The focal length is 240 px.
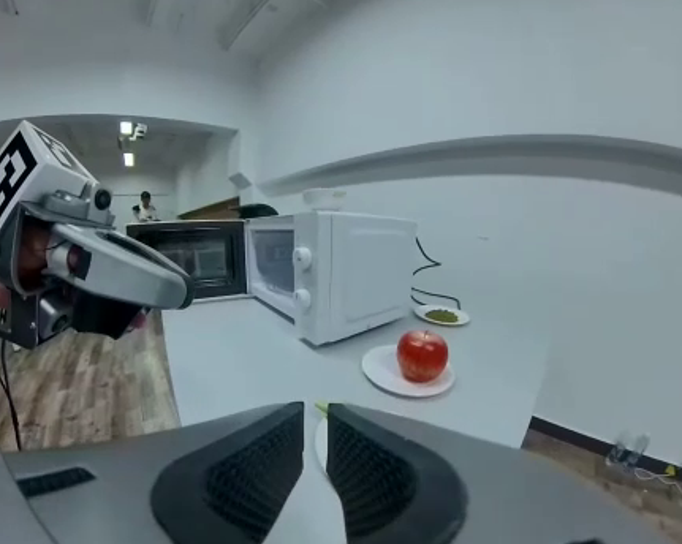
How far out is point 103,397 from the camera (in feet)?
3.122

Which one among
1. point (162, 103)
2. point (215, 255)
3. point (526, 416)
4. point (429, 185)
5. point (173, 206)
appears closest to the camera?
point (526, 416)

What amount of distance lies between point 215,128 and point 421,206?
97.96 inches

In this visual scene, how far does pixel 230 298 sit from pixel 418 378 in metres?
0.613

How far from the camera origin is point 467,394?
315 millimetres

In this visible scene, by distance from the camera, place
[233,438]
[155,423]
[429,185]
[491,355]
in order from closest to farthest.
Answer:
[233,438] < [491,355] < [155,423] < [429,185]

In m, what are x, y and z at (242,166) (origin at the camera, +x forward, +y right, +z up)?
(2.525, -1.109, 1.235)

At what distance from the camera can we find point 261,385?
0.321 m

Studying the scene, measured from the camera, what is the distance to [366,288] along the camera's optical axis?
0.484 metres

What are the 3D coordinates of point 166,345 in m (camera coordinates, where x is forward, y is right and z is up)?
(0.398, -0.352, -0.147)

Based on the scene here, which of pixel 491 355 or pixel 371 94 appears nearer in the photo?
pixel 491 355

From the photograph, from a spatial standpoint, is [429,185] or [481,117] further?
[429,185]

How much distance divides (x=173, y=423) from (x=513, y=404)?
56.78 inches

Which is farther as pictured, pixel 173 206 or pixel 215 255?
pixel 173 206

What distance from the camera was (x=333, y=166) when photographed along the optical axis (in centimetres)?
186.6

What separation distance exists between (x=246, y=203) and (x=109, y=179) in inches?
195.88

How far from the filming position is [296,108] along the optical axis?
77.77 inches

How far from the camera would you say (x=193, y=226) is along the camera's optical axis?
0.624m

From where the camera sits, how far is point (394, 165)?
1560 mm

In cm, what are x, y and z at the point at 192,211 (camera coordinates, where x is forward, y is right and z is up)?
(500.0, -349.1, 150.4)

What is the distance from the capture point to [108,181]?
4209 millimetres

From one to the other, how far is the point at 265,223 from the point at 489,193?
1190mm

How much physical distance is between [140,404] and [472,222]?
86.37 inches
